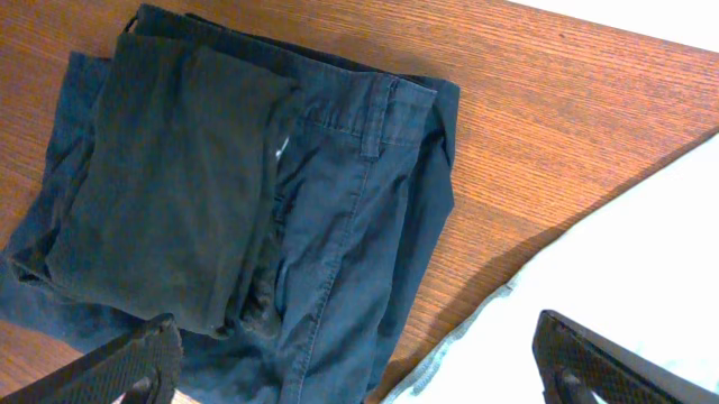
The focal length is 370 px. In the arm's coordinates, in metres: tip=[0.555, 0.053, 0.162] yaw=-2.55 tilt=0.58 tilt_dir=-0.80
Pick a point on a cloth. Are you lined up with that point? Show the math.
Cloth: at (625, 275)
Spot straight below the gripper: (383, 282)
Error right in the picture ≈ 0.157 m
Error up in the picture ≈ 0.004 m
Picture right, in the arm's axes = (cos(yaw), sin(yaw)) = (cos(-2.55), sin(-2.55)) = (-0.830, -0.558)
Picture up, in the arm's axes = (-sin(yaw), cos(yaw)) = (0.558, -0.830)
Move = error right × picture right + error up × picture up = 0.157 × (-0.830, -0.558) + 0.004 × (0.558, -0.830) = (-0.128, -0.091) m
Goal = tip + move = (0.555, 0.053) + (-0.128, -0.091) = (0.427, -0.038) m
Length of the move = √((-0.128)² + (-0.091)²) = 0.157 m
Lined up (within 0.02 m)? 0.157 ≥ 0.02, so no
